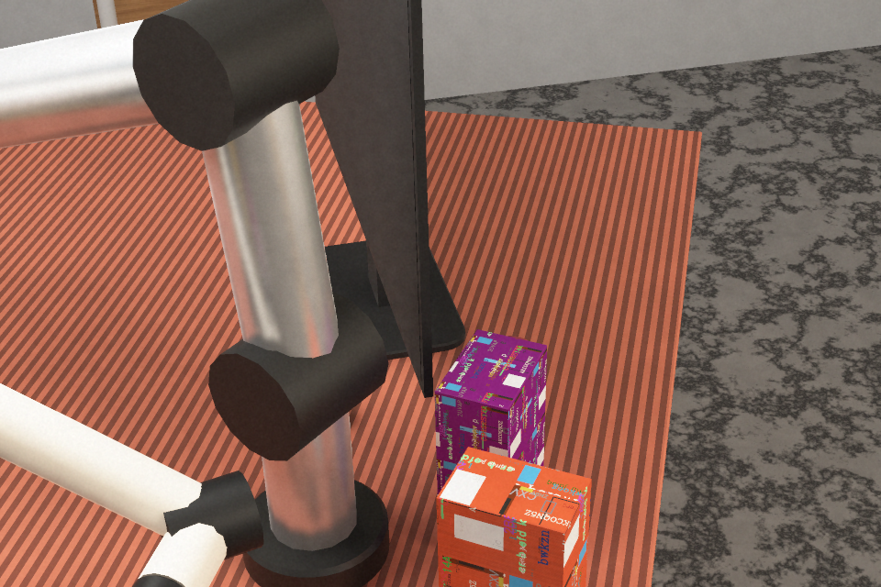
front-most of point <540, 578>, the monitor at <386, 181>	Point <540, 578>.
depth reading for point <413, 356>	46.5 inches.
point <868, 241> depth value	119.9 inches.
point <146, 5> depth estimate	88.0 inches.
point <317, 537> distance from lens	42.9 inches.
